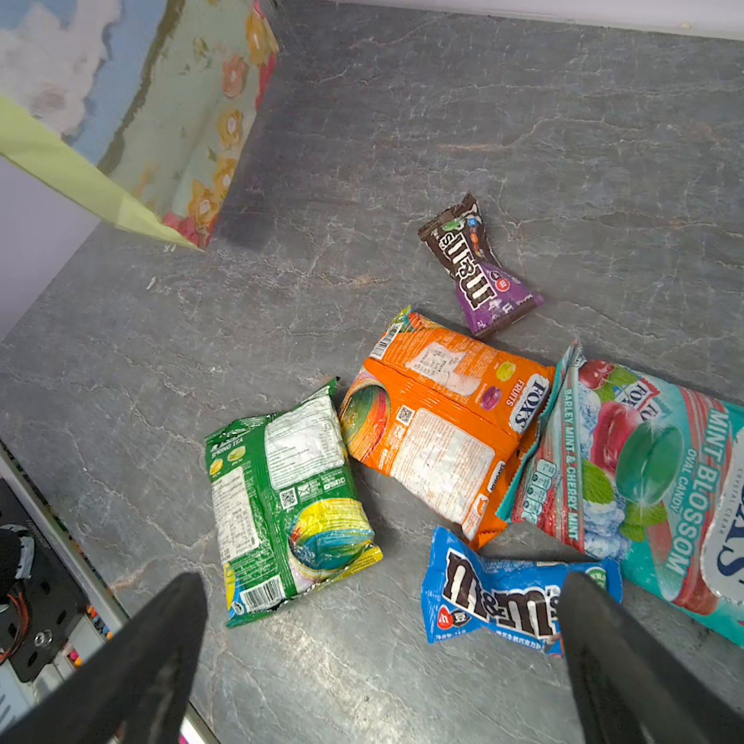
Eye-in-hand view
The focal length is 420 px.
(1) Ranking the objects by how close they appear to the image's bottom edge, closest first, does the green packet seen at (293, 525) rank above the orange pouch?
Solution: yes
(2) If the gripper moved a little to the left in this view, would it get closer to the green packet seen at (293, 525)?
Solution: yes
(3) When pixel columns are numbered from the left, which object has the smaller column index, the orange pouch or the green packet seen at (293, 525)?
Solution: the green packet
